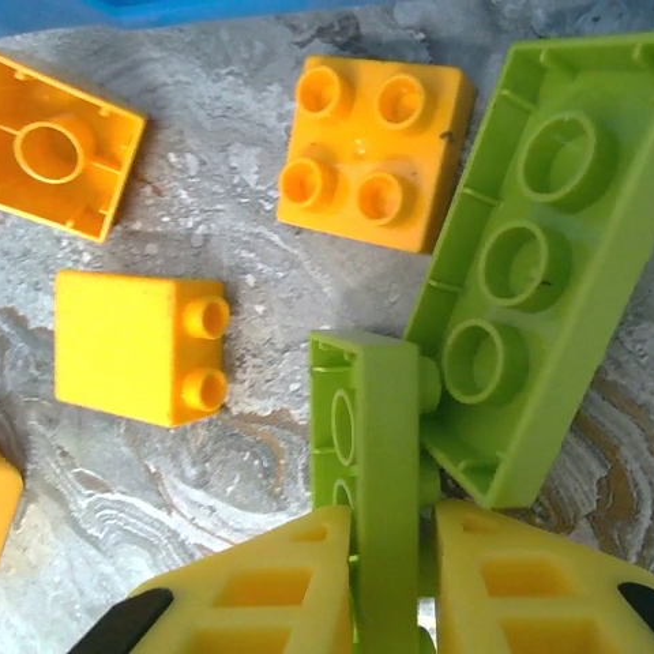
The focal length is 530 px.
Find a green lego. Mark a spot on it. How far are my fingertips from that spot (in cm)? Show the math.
Where the fingertips would meet: pixel (394, 529), depth ≈ 9.3 cm
Green lego: pixel (594, 128), depth ≈ 7.0 cm
Forward = object depth − fingertip depth = 7.0 − 9.3 = -2.3 cm
Right of the fingertips ≈ 2.6 cm
Down from the fingertips ≈ -6.2 cm
Total distance = √(forward² + right² + down²) = √((-2.3)² + 2.6² + (-6.2)²) = 7.1 cm
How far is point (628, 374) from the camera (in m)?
0.088
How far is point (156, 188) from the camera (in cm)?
13.0
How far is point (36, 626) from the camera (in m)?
0.164
